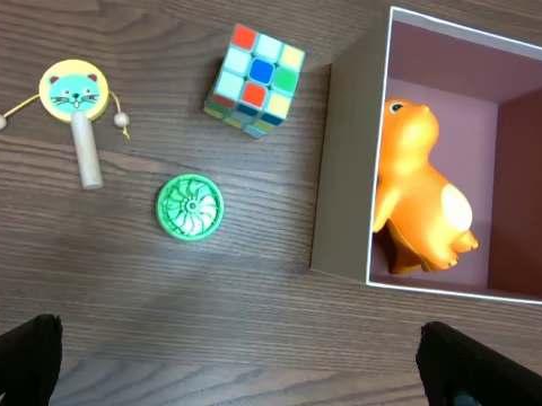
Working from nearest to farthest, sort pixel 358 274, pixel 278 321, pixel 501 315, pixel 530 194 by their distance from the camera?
pixel 358 274 < pixel 278 321 < pixel 530 194 < pixel 501 315

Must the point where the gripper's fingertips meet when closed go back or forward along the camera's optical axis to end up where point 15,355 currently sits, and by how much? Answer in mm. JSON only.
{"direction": "back", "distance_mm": 23}

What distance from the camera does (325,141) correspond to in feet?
1.085

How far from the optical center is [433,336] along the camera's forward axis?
0.093m

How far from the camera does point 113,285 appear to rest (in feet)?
0.910

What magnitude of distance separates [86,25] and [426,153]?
11.52 inches

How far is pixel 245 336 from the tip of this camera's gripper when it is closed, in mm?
225

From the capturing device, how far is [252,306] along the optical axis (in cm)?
30.8

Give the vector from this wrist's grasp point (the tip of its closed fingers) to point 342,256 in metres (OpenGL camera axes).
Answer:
(0.059, -0.004, -0.173)

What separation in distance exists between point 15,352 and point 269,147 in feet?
0.880

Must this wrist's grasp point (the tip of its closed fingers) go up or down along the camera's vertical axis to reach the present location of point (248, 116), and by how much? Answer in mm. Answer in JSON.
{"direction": "up", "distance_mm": 100}

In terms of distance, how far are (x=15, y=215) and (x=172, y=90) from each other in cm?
15.7

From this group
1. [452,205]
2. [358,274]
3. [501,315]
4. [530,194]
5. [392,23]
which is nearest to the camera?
[358,274]

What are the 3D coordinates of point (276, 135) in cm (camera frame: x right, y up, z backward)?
(0.4, 5.9, -32.5)

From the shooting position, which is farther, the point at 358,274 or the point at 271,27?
the point at 271,27

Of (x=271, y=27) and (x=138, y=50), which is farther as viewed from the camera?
(x=271, y=27)

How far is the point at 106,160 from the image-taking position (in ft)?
0.926

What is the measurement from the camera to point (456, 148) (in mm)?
378

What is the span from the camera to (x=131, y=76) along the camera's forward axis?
0.292 m

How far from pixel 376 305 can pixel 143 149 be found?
0.810 ft

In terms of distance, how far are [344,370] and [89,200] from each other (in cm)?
26.1

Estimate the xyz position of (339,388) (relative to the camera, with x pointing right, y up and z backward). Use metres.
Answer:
(0.059, -0.164, -0.326)

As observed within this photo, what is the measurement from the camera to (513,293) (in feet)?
1.056

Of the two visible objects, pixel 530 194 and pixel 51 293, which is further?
pixel 530 194

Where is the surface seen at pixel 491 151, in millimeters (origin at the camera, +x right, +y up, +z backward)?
(224, 52, -391)

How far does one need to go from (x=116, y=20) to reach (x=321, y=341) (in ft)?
1.058

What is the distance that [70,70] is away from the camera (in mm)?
270
